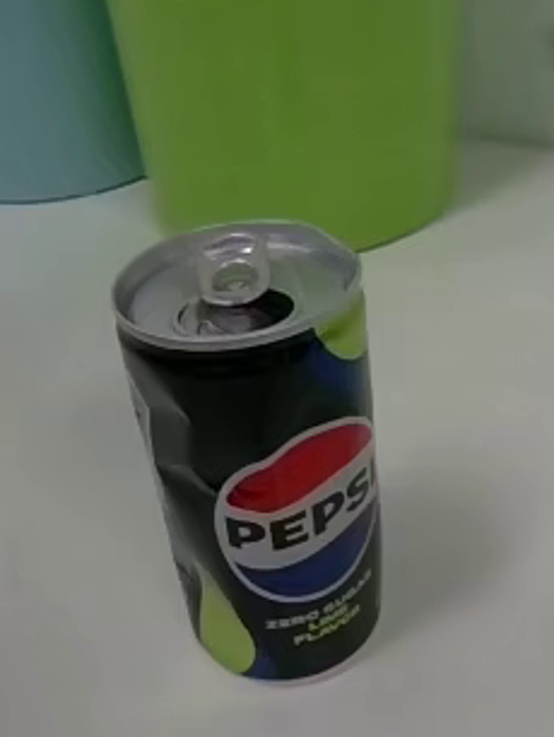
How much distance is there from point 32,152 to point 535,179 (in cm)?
25.5

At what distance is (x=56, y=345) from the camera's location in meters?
0.39

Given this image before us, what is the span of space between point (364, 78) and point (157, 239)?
0.421 ft

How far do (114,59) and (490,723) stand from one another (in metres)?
0.39

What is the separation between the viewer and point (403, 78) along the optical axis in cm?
40.7

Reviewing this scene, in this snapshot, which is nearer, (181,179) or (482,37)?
(181,179)

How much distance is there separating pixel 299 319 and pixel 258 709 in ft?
0.34

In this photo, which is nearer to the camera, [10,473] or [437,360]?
[10,473]

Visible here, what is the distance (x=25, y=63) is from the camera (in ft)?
1.59

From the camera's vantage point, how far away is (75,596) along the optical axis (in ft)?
0.88

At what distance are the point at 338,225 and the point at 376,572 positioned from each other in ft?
0.72

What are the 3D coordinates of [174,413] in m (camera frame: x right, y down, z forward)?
(-0.021, 0.009, 0.194)

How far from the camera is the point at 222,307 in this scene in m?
0.20

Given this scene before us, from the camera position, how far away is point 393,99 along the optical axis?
40.9 centimetres

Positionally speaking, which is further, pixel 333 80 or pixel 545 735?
pixel 333 80

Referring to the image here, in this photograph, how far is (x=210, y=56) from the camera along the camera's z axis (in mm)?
394

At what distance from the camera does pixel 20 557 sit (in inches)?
11.27

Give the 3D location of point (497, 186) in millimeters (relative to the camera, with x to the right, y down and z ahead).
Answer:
(107, -87, 478)

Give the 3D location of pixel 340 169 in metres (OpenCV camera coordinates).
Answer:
(0.027, -0.082, 0.414)

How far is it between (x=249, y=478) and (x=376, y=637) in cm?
7.5

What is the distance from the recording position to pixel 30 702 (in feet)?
0.78

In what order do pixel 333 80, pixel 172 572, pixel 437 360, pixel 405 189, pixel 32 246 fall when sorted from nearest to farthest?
pixel 172 572 < pixel 437 360 < pixel 333 80 < pixel 405 189 < pixel 32 246

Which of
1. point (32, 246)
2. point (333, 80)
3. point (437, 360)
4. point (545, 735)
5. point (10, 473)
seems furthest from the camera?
point (32, 246)
